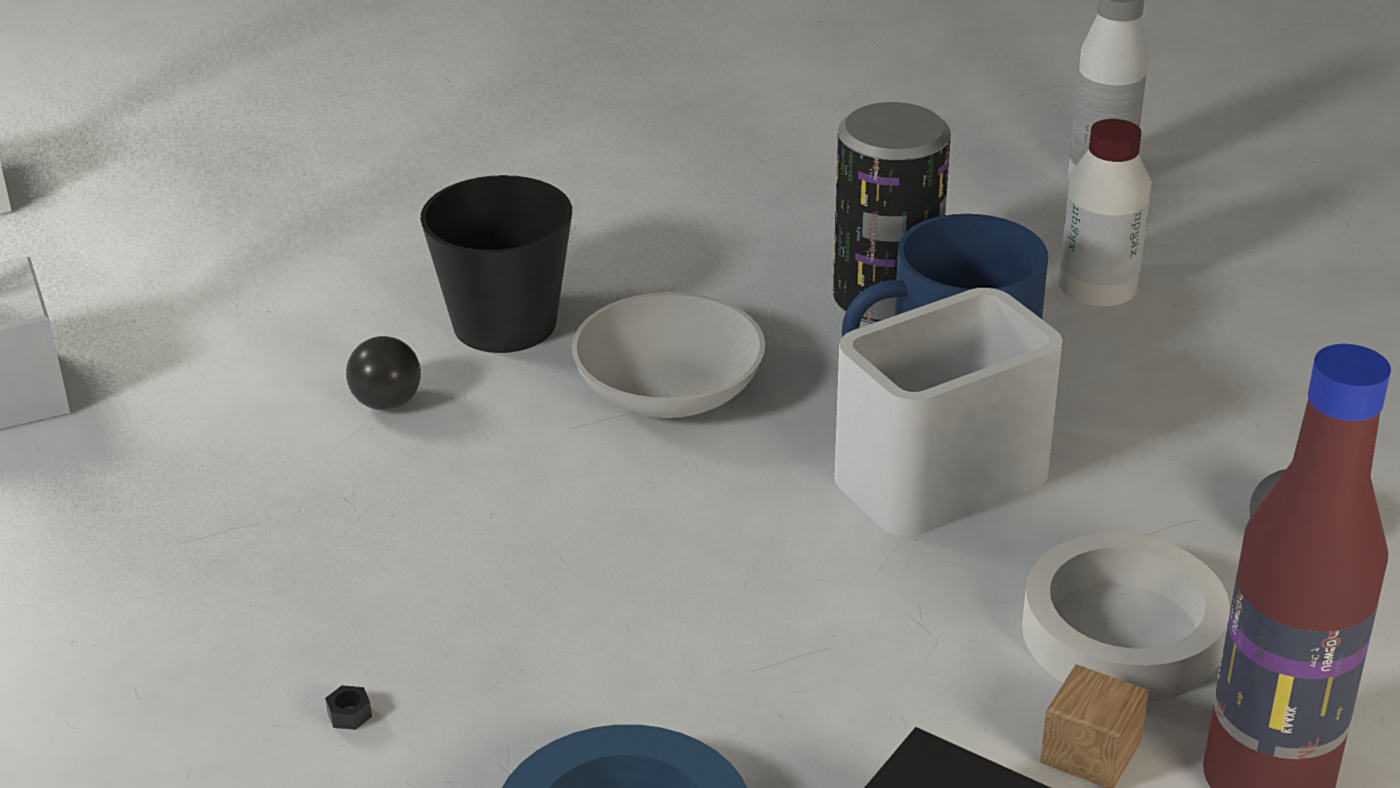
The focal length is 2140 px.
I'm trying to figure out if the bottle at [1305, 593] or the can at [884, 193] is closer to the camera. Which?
The bottle is the nearer one.

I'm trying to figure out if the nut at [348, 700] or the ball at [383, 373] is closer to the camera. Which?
The nut is the nearer one.

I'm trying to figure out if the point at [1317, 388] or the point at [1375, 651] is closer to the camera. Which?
The point at [1317, 388] is the nearer one.

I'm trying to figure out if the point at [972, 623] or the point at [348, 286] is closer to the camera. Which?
The point at [972, 623] is the nearer one.

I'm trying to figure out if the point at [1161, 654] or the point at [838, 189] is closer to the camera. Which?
The point at [1161, 654] is the nearer one.

